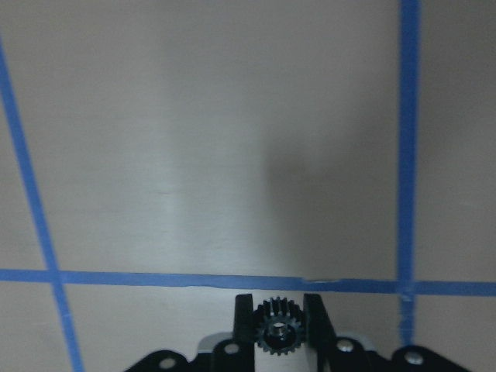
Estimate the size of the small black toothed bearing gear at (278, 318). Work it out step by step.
Real size: about 2.1 cm
Edges: (277, 298), (281, 352)
Size in pixels = sqrt((281 - 277)^2 + (352 - 298)^2) = 54 px
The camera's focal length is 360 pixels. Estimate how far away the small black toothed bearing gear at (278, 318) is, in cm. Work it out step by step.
Depth = focal length * real size / size in pixels = 360 * 2.1 / 54 = 14.0 cm
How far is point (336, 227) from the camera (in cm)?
23.3
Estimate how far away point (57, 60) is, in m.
0.223
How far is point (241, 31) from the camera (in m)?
0.206
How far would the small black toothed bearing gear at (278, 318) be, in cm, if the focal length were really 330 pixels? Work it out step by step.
Depth = focal length * real size / size in pixels = 330 * 2.1 / 54 = 12.8 cm
